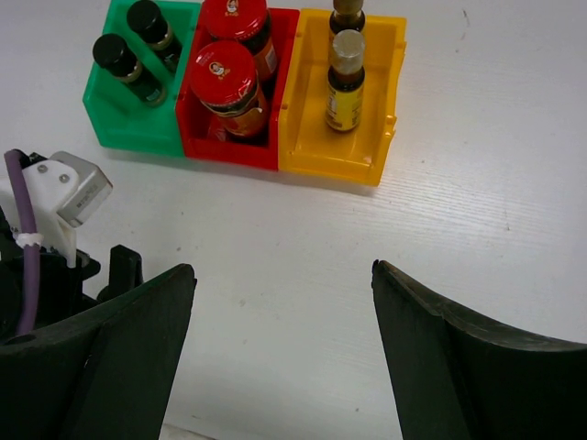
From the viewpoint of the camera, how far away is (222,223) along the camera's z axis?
1.511 ft

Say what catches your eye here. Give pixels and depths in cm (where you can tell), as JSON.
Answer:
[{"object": "red bin", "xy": [228, 151], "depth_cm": 43.0}, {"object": "yellow bin", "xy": [335, 158]}, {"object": "green bin", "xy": [124, 128], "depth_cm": 49.3}]

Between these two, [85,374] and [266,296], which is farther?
[266,296]

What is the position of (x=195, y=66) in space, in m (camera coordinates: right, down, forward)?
(-0.095, -0.149, 0.345)

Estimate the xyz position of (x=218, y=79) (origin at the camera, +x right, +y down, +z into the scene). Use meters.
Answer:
(-0.072, -0.135, 0.339)

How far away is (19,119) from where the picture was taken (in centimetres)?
53.0

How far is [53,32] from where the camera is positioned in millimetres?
548

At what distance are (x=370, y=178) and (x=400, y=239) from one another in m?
0.083

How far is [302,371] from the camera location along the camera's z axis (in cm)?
41.7

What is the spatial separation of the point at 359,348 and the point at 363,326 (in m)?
0.025

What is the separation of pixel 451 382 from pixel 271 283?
1.221ft

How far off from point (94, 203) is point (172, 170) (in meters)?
0.240

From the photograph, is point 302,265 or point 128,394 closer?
point 128,394

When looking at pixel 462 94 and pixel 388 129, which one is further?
pixel 462 94

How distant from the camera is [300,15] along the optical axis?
40.5 centimetres

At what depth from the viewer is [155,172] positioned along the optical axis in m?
0.485

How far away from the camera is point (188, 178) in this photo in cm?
47.7

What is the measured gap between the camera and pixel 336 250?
0.435m
